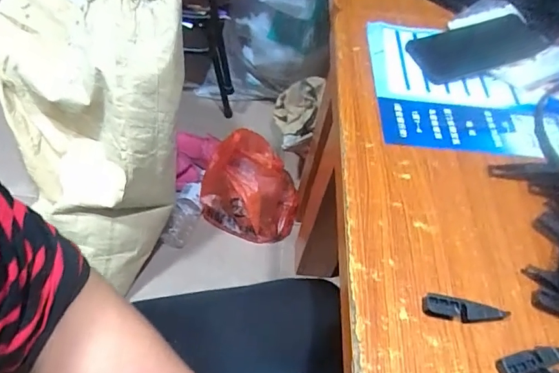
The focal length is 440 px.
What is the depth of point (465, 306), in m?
0.345
